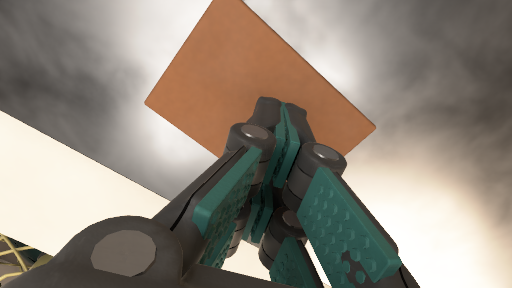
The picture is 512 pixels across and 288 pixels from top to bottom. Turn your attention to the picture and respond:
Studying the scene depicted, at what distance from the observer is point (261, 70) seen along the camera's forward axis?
164 millimetres

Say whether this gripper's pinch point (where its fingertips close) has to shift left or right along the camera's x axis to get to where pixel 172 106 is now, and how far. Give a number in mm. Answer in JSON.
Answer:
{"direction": "left", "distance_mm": 61}

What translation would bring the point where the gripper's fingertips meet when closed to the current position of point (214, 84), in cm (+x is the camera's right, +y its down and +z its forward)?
(-3.2, -4.5, 4.0)

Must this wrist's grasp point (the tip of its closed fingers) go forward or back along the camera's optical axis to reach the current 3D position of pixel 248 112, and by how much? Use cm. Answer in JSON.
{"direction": "forward", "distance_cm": 4.8}

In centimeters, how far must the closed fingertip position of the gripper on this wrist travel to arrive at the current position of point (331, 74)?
7.6

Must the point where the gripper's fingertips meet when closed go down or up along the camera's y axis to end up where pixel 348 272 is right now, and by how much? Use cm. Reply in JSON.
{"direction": "down", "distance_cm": 2.3}

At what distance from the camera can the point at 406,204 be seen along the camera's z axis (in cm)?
20.9

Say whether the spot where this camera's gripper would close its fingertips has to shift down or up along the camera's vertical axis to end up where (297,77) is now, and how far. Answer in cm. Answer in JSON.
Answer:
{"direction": "up", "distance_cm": 4.8}

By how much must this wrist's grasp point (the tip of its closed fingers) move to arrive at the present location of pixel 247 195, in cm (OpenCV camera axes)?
(-0.8, 1.0, -4.0)

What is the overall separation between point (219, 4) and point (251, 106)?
62 millimetres

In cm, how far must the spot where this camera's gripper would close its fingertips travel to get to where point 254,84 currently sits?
6.0

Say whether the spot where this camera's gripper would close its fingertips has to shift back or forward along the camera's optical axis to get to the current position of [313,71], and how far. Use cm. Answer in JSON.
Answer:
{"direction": "forward", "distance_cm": 3.4}

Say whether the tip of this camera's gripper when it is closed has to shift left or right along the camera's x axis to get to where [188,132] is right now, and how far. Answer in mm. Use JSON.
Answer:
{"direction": "left", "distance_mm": 52}

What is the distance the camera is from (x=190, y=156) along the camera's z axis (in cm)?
19.8

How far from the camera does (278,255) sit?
3.80 inches

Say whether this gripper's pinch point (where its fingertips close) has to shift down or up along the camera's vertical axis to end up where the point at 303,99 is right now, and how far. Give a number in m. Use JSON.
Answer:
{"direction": "up", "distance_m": 0.036}

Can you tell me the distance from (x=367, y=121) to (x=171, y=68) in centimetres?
13.1

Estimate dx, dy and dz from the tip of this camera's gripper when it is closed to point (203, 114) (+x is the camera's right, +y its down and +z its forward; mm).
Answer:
(-41, -27, 50)

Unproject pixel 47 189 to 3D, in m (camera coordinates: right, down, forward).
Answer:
(-0.181, 0.040, 0.232)

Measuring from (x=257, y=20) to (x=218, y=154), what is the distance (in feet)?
0.30
